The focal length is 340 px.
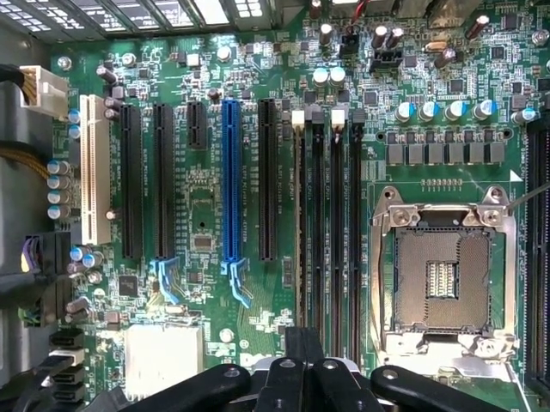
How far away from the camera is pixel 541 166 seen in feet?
0.577

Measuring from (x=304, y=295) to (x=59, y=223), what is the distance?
157mm

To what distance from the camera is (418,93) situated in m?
0.186

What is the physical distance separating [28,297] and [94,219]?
2.10 inches

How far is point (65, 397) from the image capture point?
20.5 centimetres

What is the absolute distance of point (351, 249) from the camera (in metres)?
0.190

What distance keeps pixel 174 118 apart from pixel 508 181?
192mm

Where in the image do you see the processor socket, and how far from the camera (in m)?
(443,275), 0.185 m

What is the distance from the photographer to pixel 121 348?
8.20 inches

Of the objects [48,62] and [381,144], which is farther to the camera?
[48,62]

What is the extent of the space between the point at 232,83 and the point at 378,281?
0.463ft

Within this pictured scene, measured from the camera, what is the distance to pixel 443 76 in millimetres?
184

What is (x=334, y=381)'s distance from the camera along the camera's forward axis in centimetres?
9.0

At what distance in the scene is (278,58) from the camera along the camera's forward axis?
194 mm

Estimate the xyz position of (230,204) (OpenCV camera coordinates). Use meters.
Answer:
(-0.025, -0.003, 0.193)

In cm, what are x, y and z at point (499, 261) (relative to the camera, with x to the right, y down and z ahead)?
(12.3, 2.8, 18.2)
